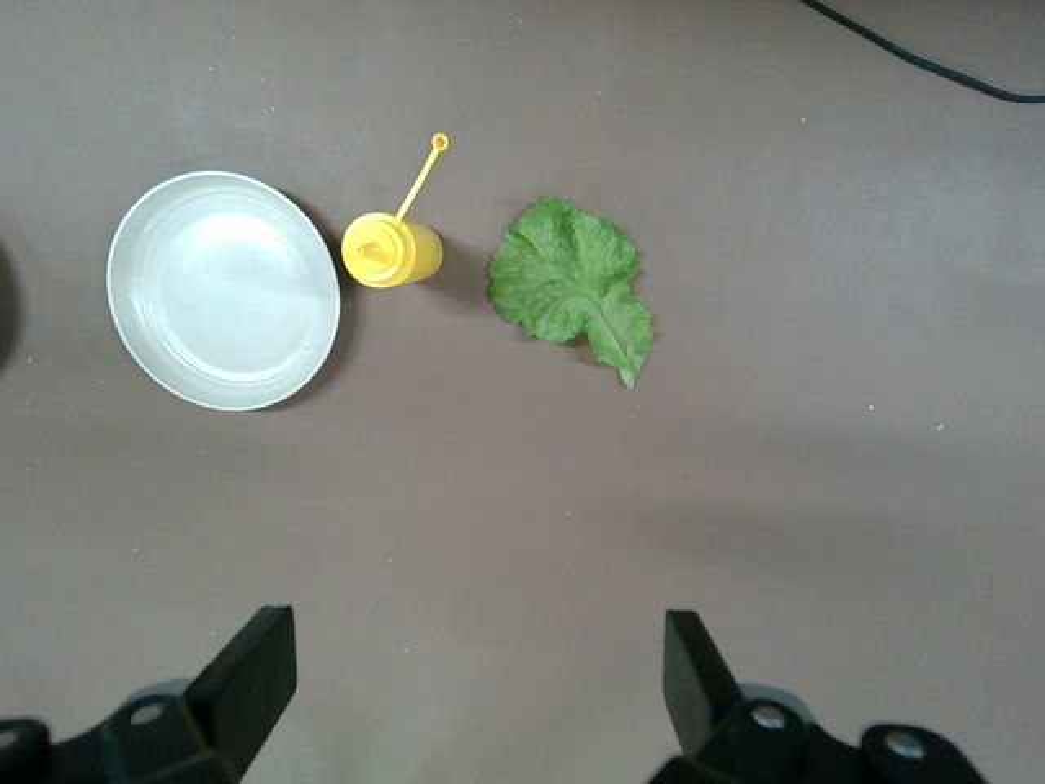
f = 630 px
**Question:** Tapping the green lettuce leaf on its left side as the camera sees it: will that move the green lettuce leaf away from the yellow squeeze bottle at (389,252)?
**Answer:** yes

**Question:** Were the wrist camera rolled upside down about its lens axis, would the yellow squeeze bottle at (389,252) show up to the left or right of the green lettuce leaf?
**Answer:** right

